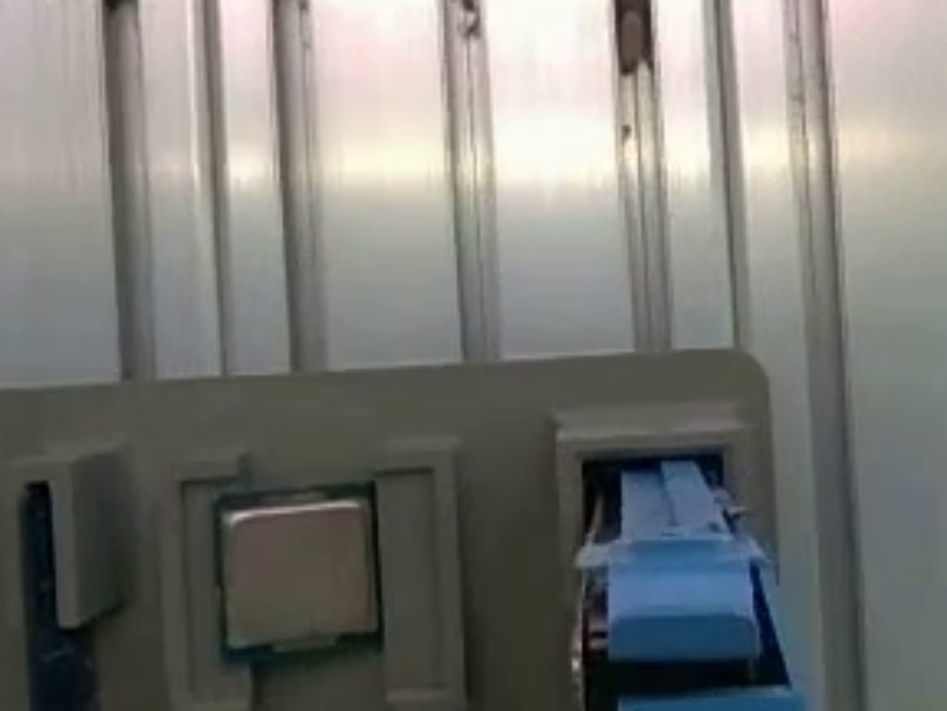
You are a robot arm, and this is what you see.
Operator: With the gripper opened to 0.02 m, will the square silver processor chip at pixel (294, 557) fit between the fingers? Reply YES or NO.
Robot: NO
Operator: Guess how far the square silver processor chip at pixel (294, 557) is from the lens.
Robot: 0.284 m
